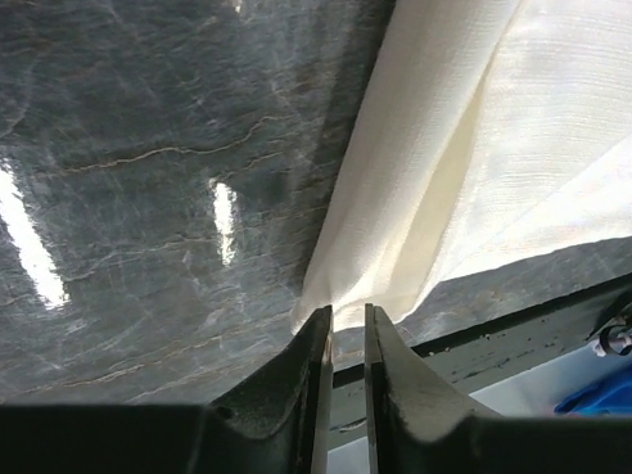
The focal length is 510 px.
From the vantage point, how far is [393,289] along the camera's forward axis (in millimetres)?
175

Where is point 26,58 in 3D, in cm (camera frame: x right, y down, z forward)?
(-4.9, -3.0, 8.9)

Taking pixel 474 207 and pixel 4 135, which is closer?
pixel 4 135

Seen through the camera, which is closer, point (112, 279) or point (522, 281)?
point (112, 279)

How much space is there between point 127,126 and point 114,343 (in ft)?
0.278

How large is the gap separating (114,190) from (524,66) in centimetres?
10.6

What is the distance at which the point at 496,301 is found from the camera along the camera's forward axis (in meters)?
0.277

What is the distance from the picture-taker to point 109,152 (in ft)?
0.359

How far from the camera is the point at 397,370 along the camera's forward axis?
0.311ft

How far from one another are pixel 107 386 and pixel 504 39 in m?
0.169

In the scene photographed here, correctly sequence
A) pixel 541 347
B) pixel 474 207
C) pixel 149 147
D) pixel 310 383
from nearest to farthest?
pixel 310 383 < pixel 149 147 < pixel 474 207 < pixel 541 347

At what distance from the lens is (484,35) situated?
10.4cm

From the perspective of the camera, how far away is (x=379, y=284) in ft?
0.560

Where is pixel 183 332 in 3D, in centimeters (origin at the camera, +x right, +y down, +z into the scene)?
(-4.5, 3.3, 17.4)

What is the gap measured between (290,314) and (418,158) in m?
0.092

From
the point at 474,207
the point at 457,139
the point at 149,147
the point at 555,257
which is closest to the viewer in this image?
the point at 149,147

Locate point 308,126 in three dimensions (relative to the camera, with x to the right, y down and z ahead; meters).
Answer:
(-0.002, -0.027, 0.125)

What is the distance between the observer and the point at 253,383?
0.091 meters

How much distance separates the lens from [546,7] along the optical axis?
0.118 metres

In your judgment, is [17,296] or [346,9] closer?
[346,9]

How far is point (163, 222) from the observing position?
0.431 feet

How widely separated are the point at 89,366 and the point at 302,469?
120 mm
